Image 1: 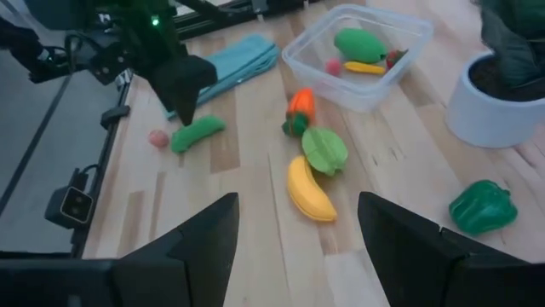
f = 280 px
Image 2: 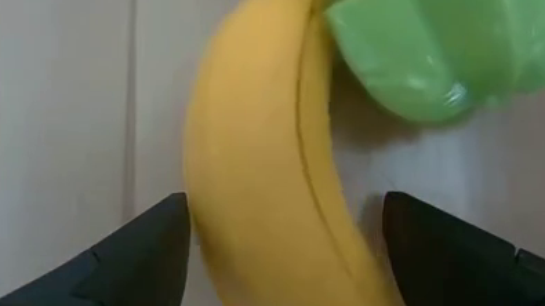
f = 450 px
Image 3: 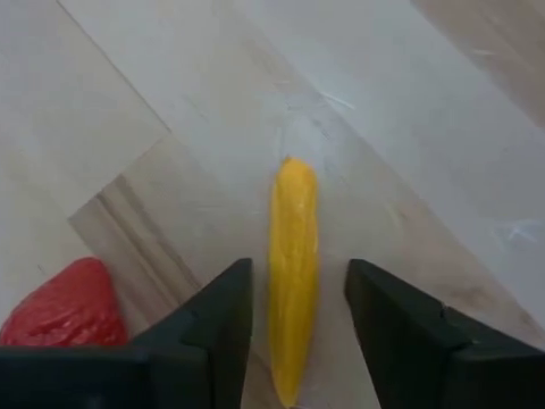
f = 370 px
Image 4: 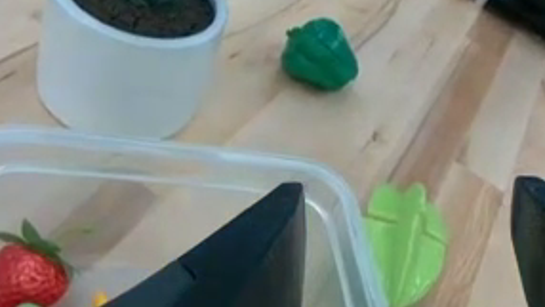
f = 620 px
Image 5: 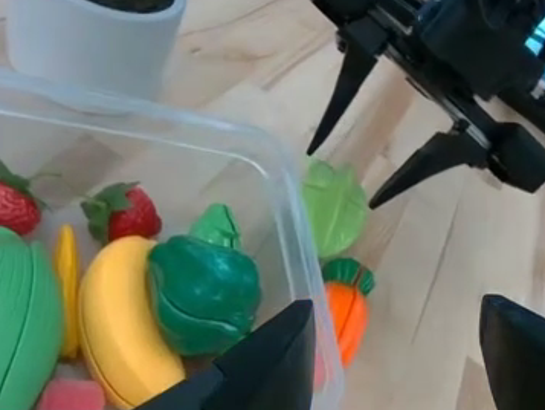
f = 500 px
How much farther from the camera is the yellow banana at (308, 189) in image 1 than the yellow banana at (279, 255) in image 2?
9.3 in.
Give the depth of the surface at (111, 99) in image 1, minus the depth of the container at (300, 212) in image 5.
12.1 in.
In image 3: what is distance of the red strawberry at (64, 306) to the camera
3.6 in.
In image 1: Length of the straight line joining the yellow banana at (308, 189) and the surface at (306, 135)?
3.3 in.
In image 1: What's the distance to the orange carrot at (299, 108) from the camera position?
15.5 in.
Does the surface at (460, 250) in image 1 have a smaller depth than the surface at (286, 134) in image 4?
Yes.
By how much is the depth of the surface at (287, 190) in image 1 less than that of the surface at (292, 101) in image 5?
3.0 in.
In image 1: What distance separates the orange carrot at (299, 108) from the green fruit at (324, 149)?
3.2 in.
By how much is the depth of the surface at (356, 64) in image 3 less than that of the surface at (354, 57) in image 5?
6.7 in.
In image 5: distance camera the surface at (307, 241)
9.9 in.
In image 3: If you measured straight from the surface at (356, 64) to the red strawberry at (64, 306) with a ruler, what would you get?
4.3 in.
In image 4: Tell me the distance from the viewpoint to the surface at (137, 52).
12.3 in.
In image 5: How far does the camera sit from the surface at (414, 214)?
16.2 in.
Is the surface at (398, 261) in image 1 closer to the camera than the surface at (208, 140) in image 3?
Yes.
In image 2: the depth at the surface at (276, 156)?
3.6 in.
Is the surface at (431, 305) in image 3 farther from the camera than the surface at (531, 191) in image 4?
No.
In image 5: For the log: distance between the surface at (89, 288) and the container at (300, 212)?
4.1 in.
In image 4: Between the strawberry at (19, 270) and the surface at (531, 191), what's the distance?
8.6 in.
